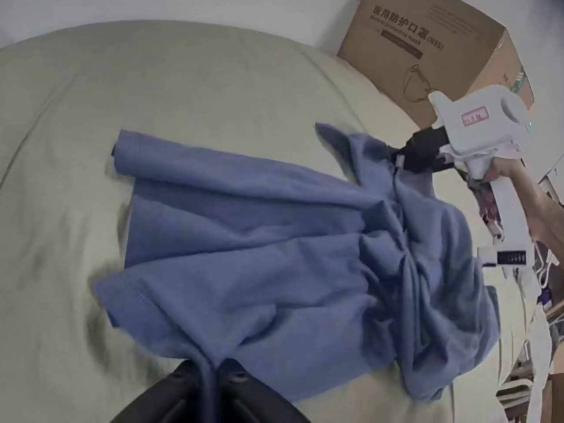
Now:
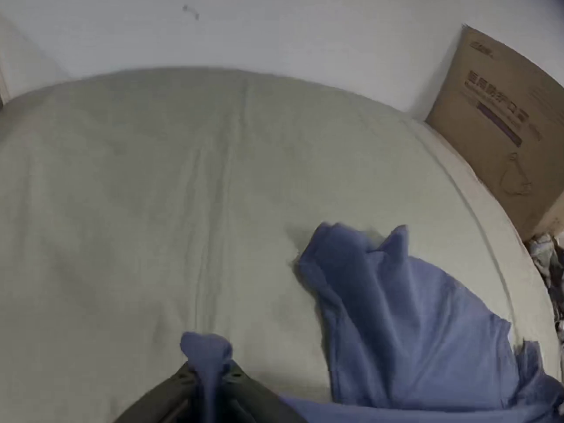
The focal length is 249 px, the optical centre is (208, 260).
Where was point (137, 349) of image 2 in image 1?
[14, 130]
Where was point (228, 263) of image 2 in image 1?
[72, 95]
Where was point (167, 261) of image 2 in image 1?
[42, 100]
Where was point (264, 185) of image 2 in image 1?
[113, 67]
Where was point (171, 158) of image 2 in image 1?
[63, 66]
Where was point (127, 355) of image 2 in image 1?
[8, 133]
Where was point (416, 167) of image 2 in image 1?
[275, 62]
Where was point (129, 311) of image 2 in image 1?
[16, 119]
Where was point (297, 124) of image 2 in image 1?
[165, 42]
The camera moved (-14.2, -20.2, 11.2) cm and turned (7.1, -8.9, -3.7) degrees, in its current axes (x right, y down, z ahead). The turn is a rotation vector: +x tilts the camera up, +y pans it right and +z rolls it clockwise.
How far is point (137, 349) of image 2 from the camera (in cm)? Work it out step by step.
Match in image 1: (14, 130)
Lens distortion: too large to triangulate
Depth ≈ 15.6 cm
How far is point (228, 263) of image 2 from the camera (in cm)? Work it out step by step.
Match in image 1: (72, 95)
Lens distortion: too large to triangulate
Depth ≈ 19.7 cm
